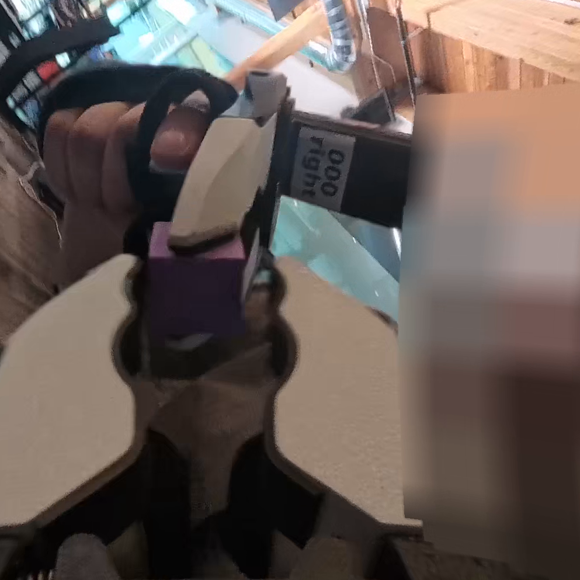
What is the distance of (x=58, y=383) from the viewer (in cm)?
7.8

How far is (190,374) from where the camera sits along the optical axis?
43.0cm

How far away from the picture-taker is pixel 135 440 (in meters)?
0.07

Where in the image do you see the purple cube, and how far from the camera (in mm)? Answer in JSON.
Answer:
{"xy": [193, 294], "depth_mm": 129}

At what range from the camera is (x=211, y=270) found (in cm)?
12.7

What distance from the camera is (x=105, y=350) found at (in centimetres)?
8.8

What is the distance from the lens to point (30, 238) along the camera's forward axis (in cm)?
240.1

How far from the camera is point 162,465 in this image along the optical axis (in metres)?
0.37

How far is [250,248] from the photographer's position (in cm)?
19.0
